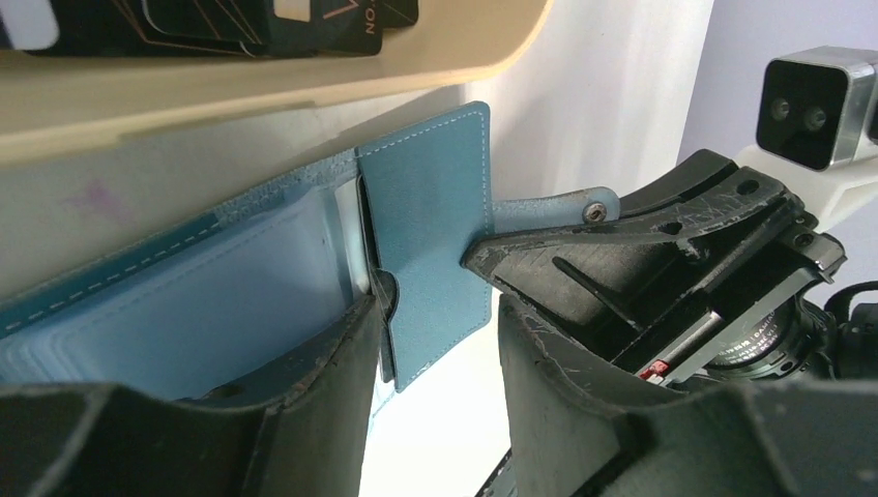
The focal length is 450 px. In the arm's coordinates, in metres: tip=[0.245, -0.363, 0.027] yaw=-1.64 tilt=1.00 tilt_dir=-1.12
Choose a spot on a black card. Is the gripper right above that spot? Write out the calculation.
Black card: at (105, 26)
Going straight down, the gripper lands at: (399, 288)
Error right in the image ≈ -0.070 m
Error up in the image ≈ 0.083 m
Image right, in the arm's axes = (cos(yaw), sin(yaw)) = (cos(-1.64), sin(-1.64)) = (-0.069, -0.998)
Image up, in the arm's axes = (-sin(yaw), cos(yaw)) = (0.998, -0.069)
Move = error right × image right + error up × image up = -0.070 × (-0.069, -0.998) + 0.083 × (0.998, -0.069) = (0.088, 0.064) m
Goal = tip + move = (0.245, -0.363) + (0.088, 0.064) = (0.333, -0.299) m
Length of the move = √(0.088² + 0.064²) = 0.109 m
Lined up (within 0.02 m)? 0.109 ≥ 0.02, so no
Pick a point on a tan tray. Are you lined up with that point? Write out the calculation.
Tan tray: at (467, 36)
Going straight down, the gripper lands at: (399, 288)
Error right in the image ≈ -0.001 m
Error up in the image ≈ 0.081 m
Image right, in the arm's axes = (cos(yaw), sin(yaw)) = (cos(-1.64), sin(-1.64)) = (-0.069, -0.998)
Image up, in the arm's axes = (-sin(yaw), cos(yaw)) = (0.998, -0.069)
Move = error right × image right + error up × image up = -0.001 × (-0.069, -0.998) + 0.081 × (0.998, -0.069) = (0.081, -0.005) m
Goal = tip + move = (0.245, -0.363) + (0.081, -0.005) = (0.326, -0.368) m
Length of the move = √(0.081² + (-0.005)²) = 0.081 m
Lined up (within 0.02 m)? 0.081 ≥ 0.02, so no
